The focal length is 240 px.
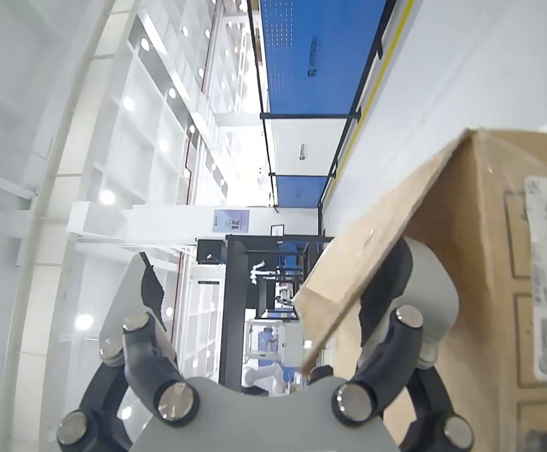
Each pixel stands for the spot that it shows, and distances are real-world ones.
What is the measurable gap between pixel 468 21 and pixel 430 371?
1.615 meters

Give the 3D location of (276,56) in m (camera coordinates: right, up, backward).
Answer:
(0.014, 1.502, -2.122)

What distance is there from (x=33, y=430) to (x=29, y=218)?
2633 mm

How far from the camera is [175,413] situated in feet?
0.170

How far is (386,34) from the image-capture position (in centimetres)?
194.2

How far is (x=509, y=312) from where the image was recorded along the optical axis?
8.7 cm

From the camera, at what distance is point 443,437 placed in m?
0.057

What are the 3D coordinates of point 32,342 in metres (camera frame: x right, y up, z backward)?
(-3.051, -1.476, -2.839)

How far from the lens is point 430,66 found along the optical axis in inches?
53.31

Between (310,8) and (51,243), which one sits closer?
(310,8)

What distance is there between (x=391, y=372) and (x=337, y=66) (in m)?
2.658

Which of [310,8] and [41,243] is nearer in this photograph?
[310,8]

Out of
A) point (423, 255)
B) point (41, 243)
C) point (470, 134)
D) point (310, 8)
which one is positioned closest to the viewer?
point (423, 255)

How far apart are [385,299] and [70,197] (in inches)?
171.88

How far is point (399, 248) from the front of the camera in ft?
0.294

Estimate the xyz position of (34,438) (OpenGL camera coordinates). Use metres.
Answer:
(-2.886, -2.556, -2.540)

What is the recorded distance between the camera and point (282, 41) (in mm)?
1989

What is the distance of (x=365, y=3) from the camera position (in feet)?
5.465

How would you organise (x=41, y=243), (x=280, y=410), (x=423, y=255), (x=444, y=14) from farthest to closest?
(x=41, y=243)
(x=444, y=14)
(x=423, y=255)
(x=280, y=410)

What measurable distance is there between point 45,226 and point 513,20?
4.825m

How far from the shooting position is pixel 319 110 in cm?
271.0

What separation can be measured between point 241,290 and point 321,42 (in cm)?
212.9
